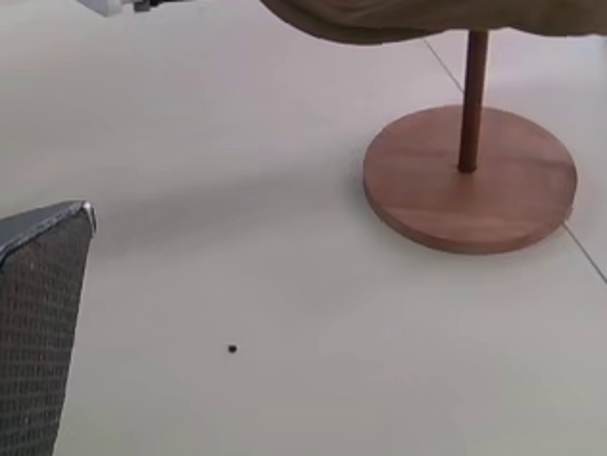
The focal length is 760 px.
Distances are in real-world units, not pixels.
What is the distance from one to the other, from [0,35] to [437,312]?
1.696 feet

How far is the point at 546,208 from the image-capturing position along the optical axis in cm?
48.9

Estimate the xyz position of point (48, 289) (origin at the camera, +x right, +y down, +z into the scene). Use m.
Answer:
(-0.029, 0.007, 0.085)

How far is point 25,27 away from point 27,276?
0.712m

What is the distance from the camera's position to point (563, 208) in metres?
0.488

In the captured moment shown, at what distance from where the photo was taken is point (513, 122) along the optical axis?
0.551m

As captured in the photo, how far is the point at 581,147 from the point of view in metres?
0.537

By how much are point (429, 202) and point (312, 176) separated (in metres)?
0.086

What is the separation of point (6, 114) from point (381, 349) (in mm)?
386

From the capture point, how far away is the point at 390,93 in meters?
0.596

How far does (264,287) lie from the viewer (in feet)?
1.516

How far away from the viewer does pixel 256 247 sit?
1.596ft

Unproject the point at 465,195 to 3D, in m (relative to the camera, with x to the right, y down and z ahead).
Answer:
(0.105, -0.022, 0.502)

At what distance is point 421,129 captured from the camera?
0.552 metres

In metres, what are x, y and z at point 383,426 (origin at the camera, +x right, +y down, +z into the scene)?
(0.040, 0.099, 0.392)

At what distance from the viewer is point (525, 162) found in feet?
1.708
